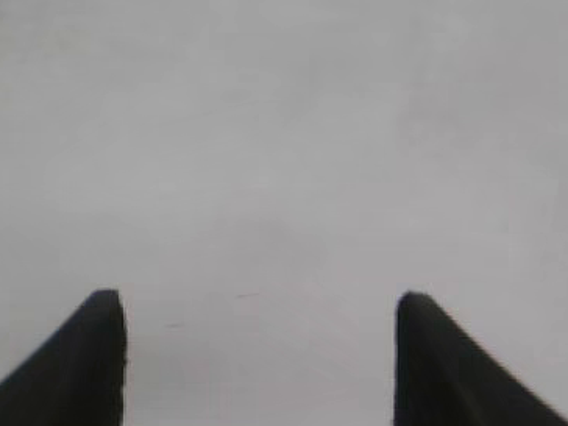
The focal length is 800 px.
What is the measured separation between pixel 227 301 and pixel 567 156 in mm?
210

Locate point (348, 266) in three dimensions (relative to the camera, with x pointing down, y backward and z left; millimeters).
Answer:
(26, -401, -32)

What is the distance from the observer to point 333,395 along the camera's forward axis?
36.2 cm

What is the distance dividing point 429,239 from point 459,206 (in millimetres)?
28

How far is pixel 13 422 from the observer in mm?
85

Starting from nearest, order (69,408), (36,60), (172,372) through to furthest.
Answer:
1. (69,408)
2. (172,372)
3. (36,60)

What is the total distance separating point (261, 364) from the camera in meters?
0.37

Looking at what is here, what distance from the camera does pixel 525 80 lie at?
1.592 feet

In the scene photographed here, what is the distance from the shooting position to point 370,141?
1.475ft

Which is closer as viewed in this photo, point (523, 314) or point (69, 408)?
point (69, 408)

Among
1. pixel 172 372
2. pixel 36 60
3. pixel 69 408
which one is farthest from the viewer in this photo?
pixel 36 60

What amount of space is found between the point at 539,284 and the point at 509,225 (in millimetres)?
35

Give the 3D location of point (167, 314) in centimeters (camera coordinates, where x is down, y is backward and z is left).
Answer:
(4.7, -37.9, 5.5)

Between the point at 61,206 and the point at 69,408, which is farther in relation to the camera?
the point at 61,206

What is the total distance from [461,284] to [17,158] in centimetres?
24.0

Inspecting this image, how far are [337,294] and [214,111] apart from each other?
0.13m

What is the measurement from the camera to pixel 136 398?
0.36m

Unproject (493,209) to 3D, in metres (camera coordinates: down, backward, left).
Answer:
(-0.002, -0.427, -0.110)

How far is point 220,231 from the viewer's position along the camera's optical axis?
0.41m

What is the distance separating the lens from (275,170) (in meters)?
0.43

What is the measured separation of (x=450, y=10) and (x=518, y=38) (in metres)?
0.05

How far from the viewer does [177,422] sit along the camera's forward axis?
0.35m
